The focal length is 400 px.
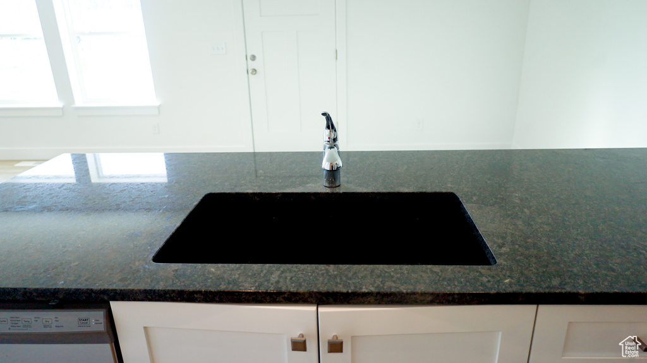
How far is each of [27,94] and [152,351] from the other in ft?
14.8

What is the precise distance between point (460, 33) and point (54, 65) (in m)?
3.90

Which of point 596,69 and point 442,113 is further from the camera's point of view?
point 442,113

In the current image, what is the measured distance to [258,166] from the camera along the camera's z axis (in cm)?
132

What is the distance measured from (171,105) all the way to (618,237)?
3950mm

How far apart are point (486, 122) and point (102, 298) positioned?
3.94m

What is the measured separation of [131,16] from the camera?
152 inches

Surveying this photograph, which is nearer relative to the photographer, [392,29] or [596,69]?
[596,69]

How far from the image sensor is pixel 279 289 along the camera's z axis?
0.66 m

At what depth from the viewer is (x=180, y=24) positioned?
3.77 m

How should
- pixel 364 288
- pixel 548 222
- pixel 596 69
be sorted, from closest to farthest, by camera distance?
pixel 364 288 < pixel 548 222 < pixel 596 69

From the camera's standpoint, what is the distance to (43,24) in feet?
12.3

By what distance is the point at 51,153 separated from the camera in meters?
4.19

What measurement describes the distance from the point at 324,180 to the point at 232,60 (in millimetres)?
3097

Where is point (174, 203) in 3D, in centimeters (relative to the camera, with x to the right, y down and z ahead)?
(-37, 6, 100)

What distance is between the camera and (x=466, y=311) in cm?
67

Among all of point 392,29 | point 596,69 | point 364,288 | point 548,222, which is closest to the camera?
point 364,288

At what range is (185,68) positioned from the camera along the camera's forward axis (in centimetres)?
390

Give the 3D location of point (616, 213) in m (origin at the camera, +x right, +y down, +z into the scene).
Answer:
(0.66, 0.07, 0.90)

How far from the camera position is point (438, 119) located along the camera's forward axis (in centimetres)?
399

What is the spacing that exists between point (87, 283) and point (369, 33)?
11.6 feet

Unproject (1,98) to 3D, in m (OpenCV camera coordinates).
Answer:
(-3.33, -0.85, 4.13)
